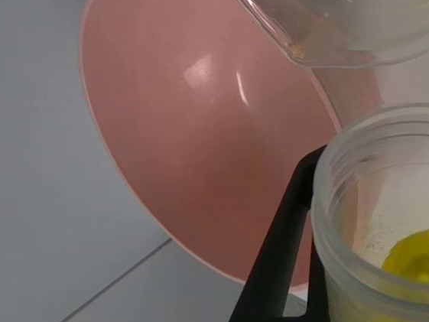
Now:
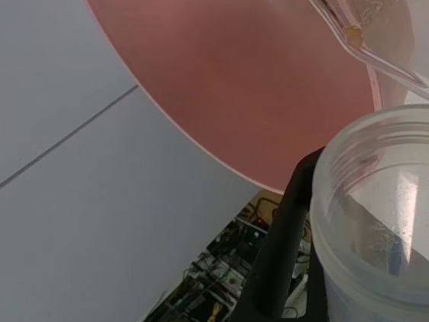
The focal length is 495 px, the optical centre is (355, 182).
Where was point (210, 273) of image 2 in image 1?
out of view
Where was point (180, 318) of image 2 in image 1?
out of view
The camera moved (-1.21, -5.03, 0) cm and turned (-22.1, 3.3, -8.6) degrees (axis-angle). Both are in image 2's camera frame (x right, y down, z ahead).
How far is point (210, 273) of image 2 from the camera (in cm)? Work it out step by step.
In image 1: out of view, so can't triangulate
Depth by eye ≈ 240.4 cm
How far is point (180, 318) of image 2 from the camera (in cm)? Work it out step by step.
In image 1: out of view, so can't triangulate
Depth by eye ≈ 222.0 cm
